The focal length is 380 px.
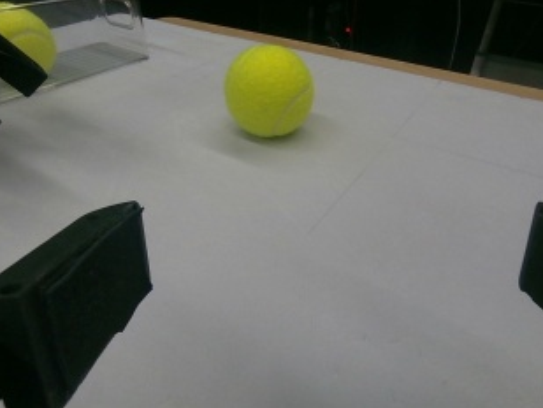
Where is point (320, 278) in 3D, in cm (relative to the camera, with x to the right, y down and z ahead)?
(2.4, 3.6, 18.4)

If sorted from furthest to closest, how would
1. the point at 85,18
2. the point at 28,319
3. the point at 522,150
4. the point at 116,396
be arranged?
1. the point at 85,18
2. the point at 522,150
3. the point at 116,396
4. the point at 28,319

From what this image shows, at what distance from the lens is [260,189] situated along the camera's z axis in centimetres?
24.3

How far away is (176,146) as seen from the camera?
0.942 feet

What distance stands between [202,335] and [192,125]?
0.196 m

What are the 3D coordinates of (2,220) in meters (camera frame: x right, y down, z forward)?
(-0.149, 0.009, 0.224)

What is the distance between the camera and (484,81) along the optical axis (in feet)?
1.440

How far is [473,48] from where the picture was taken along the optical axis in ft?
4.681

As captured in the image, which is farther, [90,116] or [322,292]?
[90,116]

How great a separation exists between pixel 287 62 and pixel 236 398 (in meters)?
0.206

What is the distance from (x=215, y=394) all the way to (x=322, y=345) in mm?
46

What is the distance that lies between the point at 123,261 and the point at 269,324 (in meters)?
0.099

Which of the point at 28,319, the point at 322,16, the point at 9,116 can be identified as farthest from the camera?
the point at 322,16

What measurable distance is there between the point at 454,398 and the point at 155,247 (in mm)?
153

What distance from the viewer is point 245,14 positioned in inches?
57.09

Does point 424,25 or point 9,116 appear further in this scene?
point 424,25

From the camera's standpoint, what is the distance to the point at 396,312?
0.551ft

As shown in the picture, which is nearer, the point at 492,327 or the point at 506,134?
the point at 492,327

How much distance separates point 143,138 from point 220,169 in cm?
7.8

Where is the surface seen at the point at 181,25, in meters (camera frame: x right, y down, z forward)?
(-0.139, -0.280, 0.609)

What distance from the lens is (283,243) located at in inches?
8.05

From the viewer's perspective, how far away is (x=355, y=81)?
1.281 ft

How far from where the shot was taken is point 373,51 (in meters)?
1.745
